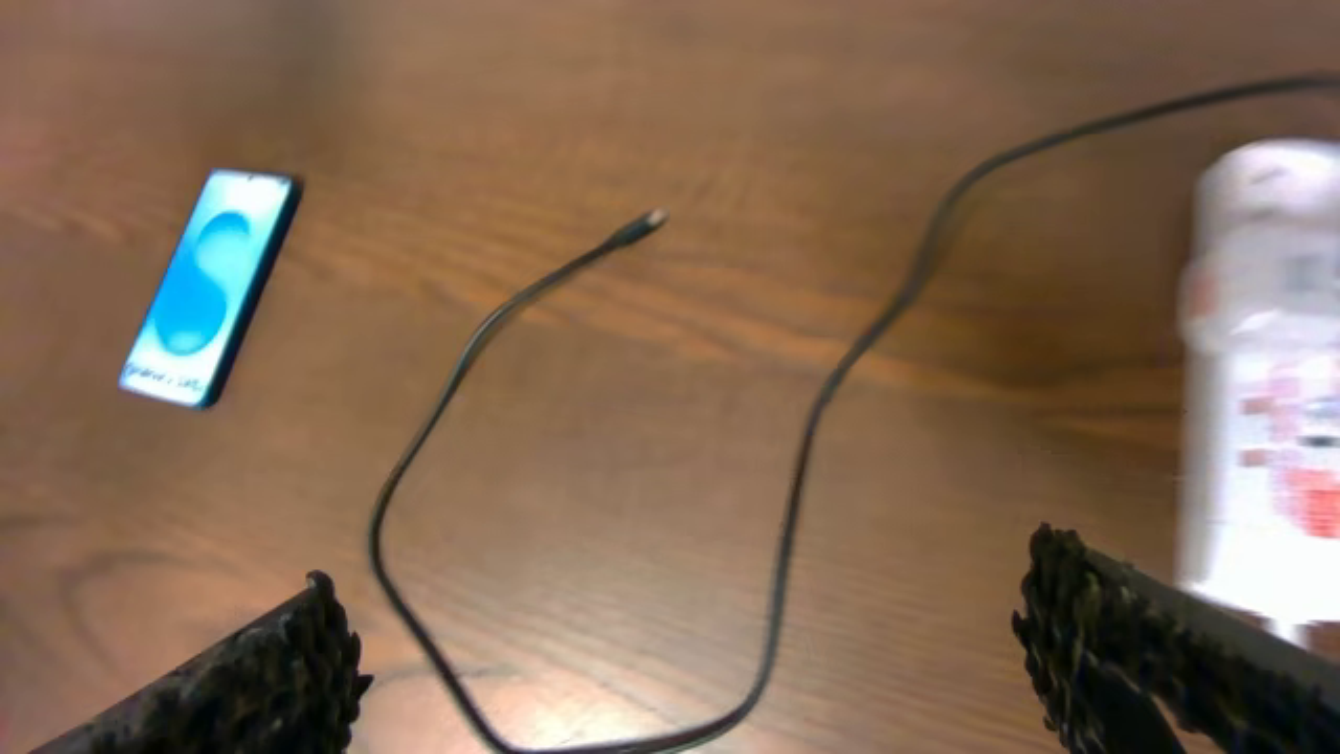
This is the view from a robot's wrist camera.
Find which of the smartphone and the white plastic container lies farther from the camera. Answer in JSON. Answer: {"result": "smartphone"}
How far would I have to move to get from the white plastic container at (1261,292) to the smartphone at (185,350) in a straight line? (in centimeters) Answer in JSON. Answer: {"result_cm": 55.6}
